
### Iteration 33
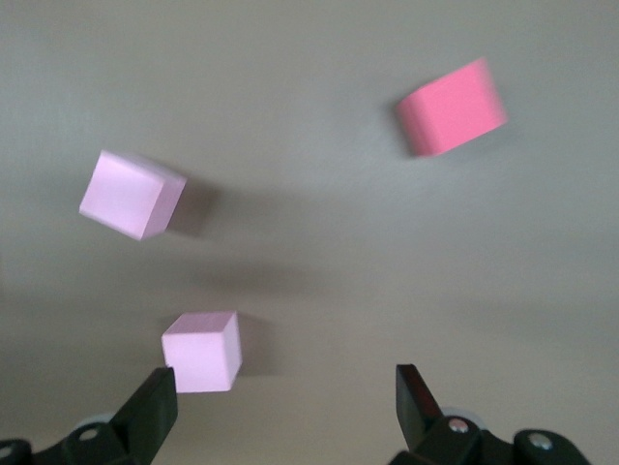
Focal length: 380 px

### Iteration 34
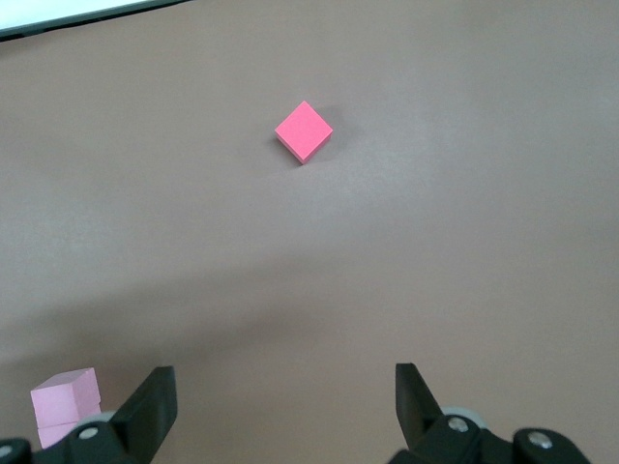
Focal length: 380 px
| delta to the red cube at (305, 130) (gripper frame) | 5 millimeters to the right, 160 millimeters up, 380 millimeters forward |
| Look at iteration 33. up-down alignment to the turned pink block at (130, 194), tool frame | 75 millimeters up |
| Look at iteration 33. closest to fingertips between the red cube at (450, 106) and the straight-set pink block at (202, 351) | the straight-set pink block |
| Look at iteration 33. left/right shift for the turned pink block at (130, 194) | 157 millimeters to the left |
